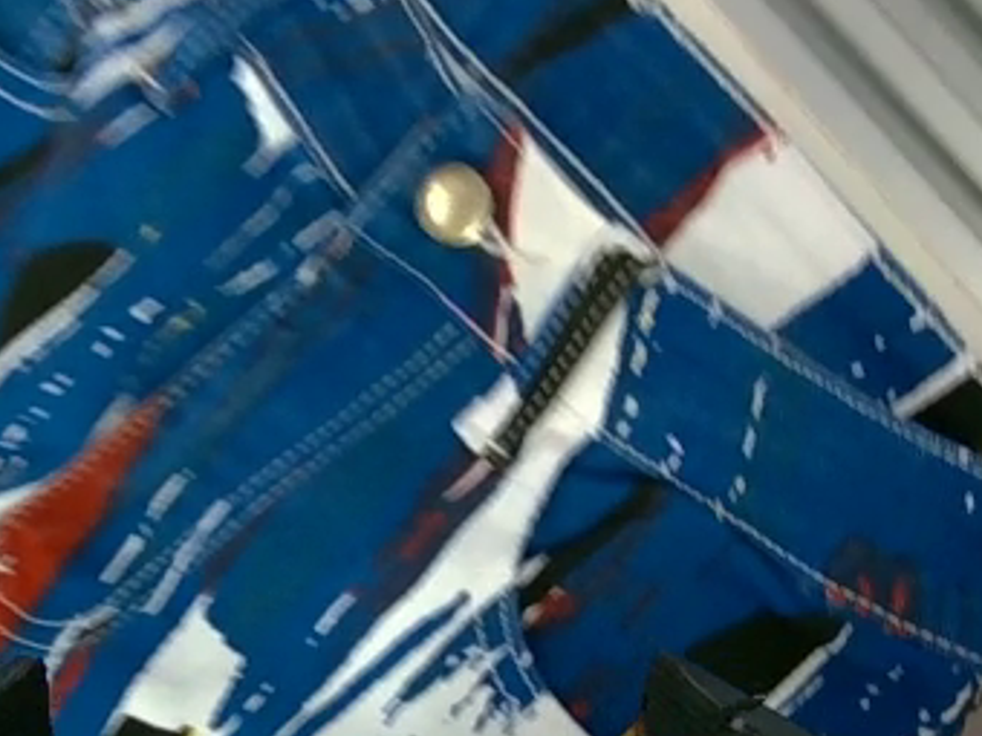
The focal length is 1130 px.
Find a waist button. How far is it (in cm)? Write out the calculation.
Position in the image: (452, 203)
Opposite edges: (456, 163), (456, 246)
Size in the image = 246 - 163 = 83 px
Actual size ≈ 1.8 cm
Depth = focal length * actual size / size in the image = 1130 * 1.8 / 83 = 24.5 cm
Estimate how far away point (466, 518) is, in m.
0.264
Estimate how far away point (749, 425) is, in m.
0.246
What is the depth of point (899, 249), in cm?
25.4
